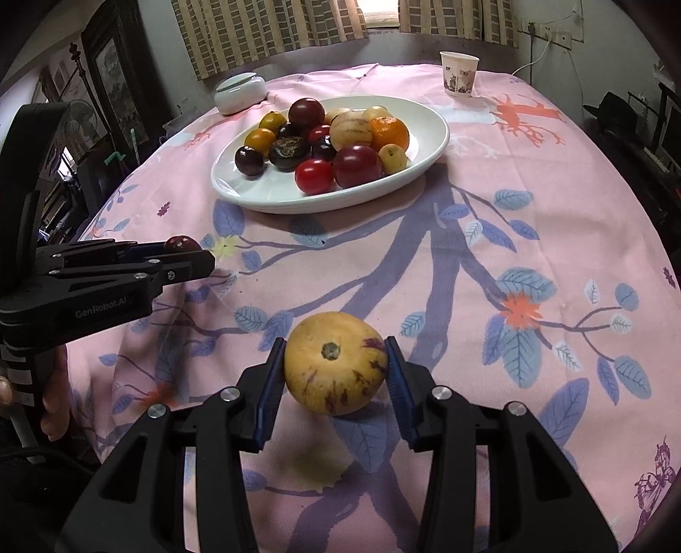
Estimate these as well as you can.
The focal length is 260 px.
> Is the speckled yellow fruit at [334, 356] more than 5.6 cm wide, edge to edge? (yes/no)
no
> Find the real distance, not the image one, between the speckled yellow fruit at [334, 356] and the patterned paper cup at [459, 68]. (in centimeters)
48.8
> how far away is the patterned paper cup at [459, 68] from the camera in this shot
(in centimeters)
30.3
